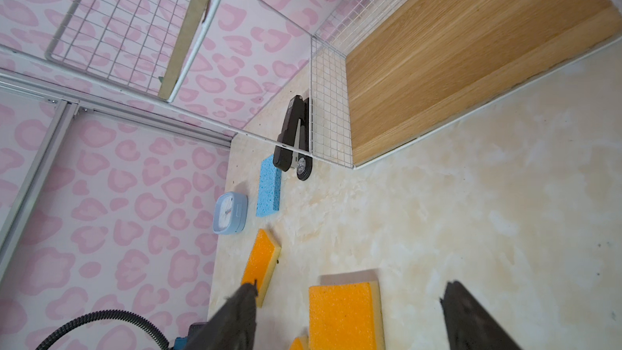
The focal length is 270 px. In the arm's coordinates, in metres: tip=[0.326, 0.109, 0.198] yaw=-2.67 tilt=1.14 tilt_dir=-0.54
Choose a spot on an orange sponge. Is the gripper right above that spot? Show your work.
Orange sponge: pixel (343, 307)
Going straight down, the gripper lands at: (526, 282)
Gap right in the image ≈ -0.197 m
Gap up in the image ≈ -0.029 m
Image right, in the arm's axes = (cos(yaw), sin(yaw)) = (cos(-2.67), sin(-2.67)) = (-0.891, -0.454)
Image up, in the arm's axes = (-sin(yaw), cos(yaw)) = (0.454, -0.891)
Move = gap right × image right + gap up × image up = -0.197 × (-0.891, -0.454) + (-0.029) × (0.454, -0.891) = (0.162, 0.115) m
Target = tip + move = (0.326, 0.109) + (0.162, 0.115) = (0.488, 0.224) m
Length of the move = √(0.162² + 0.115²) = 0.199 m
Lined up (within 0.02 m)? 0.199 ≥ 0.02, so no
